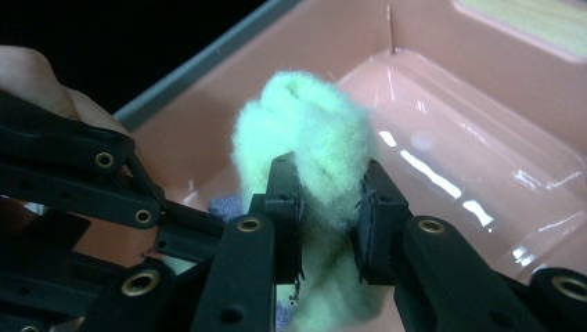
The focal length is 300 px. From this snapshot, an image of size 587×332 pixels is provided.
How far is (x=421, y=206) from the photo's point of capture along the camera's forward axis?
0.181 metres

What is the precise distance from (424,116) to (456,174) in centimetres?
4.7

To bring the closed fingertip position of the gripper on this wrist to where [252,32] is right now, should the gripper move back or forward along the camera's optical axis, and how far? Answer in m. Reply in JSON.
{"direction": "forward", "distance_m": 0.071}

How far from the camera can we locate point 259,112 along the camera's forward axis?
94 mm

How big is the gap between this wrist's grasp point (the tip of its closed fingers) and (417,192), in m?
0.101

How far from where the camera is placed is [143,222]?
104 millimetres

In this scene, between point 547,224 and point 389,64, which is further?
point 389,64

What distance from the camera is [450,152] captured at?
190 mm

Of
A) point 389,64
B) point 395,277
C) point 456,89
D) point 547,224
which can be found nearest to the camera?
point 395,277

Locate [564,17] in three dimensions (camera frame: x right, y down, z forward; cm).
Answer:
(12.2, -6.7, 13.5)

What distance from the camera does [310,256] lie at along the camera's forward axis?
0.087m

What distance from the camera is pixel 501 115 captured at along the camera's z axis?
189 millimetres

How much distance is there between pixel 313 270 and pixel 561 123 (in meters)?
0.169

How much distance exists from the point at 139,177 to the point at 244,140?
4.1 centimetres

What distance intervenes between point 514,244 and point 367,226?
12.7 centimetres

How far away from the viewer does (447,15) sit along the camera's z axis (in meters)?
0.184

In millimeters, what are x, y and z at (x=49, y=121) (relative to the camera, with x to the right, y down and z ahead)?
(-74, -14, 91)

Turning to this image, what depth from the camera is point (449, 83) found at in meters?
0.211

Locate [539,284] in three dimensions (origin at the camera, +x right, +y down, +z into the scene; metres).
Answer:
(0.046, 0.022, 0.055)

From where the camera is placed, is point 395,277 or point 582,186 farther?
point 582,186

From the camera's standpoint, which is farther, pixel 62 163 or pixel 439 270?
pixel 62 163

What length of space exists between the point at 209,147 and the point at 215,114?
0.028m

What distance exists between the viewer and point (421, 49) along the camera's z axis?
222 millimetres

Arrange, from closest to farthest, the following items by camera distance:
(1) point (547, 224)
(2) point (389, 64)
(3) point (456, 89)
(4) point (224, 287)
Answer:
(4) point (224, 287) < (1) point (547, 224) < (3) point (456, 89) < (2) point (389, 64)

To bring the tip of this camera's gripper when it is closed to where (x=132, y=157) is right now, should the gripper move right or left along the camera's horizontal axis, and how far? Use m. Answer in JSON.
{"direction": "left", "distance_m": 0.063}

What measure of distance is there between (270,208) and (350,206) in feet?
0.083

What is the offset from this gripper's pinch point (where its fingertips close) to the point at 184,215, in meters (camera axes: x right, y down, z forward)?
(-0.051, 0.013, 0.006)
